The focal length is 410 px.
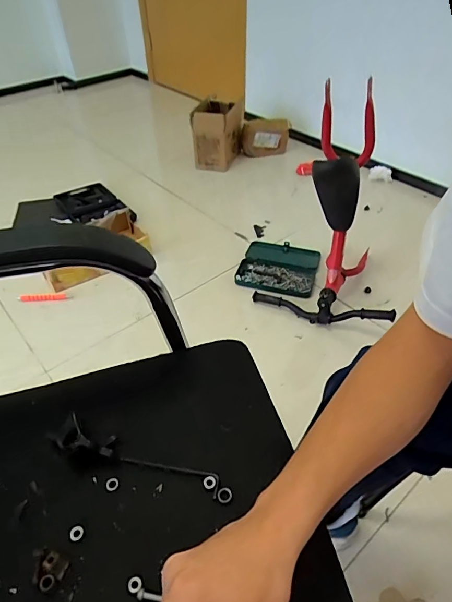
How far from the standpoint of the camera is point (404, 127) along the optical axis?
39.56 inches

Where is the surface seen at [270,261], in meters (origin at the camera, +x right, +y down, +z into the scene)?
(0.142, -0.127, 1.326)

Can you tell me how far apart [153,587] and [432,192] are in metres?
1.726

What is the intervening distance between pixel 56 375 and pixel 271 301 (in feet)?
2.035

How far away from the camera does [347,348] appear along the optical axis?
1.093m

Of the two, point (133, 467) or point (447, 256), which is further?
point (133, 467)

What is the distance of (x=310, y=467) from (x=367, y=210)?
139.9 cm

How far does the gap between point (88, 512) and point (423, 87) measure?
1085 millimetres

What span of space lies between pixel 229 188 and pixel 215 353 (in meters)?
1.364

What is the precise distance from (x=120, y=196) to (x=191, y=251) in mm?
346

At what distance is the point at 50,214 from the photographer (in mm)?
1501

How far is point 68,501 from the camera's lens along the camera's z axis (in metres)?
0.412

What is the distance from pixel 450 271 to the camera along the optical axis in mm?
326

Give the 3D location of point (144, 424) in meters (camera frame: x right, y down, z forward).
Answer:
(-0.094, 0.142, 0.472)

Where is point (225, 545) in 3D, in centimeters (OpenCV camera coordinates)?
(-0.1, 17.1, 28.7)

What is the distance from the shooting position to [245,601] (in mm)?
261

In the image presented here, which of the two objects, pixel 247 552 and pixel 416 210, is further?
pixel 416 210

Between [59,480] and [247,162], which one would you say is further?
[247,162]

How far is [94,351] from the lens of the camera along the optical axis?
109.2 centimetres

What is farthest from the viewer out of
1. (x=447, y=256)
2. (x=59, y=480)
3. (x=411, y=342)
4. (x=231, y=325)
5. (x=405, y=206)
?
(x=405, y=206)

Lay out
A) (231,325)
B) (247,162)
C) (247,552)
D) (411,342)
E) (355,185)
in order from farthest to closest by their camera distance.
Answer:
(247,162) → (231,325) → (355,185) → (411,342) → (247,552)

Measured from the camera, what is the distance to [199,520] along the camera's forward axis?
39.3 cm

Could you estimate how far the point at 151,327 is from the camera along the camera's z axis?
115.7 cm
